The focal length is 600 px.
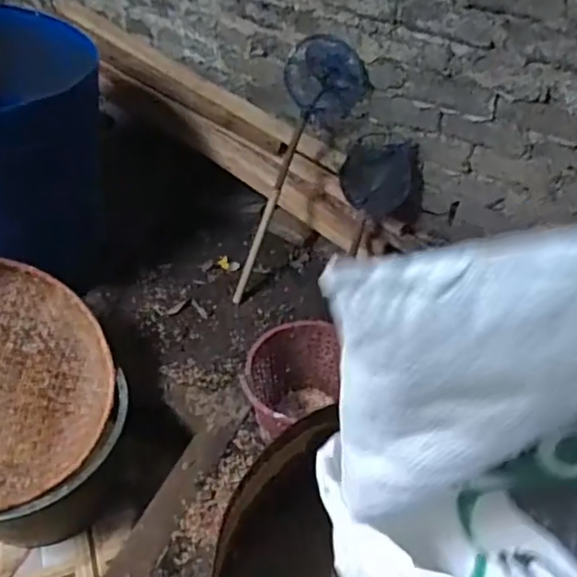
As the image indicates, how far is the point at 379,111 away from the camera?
1.68 m

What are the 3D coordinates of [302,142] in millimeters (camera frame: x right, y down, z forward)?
(44, -445, 1832)

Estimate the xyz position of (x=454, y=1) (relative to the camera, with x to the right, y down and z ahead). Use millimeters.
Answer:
(393, -679, 1421)

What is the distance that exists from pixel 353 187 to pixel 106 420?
0.97 m

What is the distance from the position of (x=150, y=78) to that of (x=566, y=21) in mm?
1226

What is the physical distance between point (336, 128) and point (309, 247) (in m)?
0.41

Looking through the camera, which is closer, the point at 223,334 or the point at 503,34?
the point at 503,34

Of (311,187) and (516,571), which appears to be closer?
(516,571)

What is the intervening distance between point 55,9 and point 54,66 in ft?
0.90

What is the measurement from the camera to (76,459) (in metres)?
1.36

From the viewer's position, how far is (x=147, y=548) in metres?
1.32

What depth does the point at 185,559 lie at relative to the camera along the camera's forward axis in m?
1.29

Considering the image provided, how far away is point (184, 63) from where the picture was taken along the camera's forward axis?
189.3 cm

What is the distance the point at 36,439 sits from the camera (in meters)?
1.39

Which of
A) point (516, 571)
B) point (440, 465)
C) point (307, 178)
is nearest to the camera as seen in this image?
point (440, 465)

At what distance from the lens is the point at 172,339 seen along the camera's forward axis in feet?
5.68

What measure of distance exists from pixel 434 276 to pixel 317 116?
151.2 cm

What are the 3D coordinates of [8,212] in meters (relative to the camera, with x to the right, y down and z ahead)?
(-0.680, -0.185, 1.460)

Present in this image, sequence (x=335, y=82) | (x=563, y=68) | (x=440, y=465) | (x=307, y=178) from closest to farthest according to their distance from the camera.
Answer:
1. (x=440, y=465)
2. (x=563, y=68)
3. (x=335, y=82)
4. (x=307, y=178)

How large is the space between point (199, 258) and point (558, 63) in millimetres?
1220

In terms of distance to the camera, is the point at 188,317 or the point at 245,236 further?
the point at 245,236

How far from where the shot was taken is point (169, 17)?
1866 mm

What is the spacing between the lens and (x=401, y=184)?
1768mm
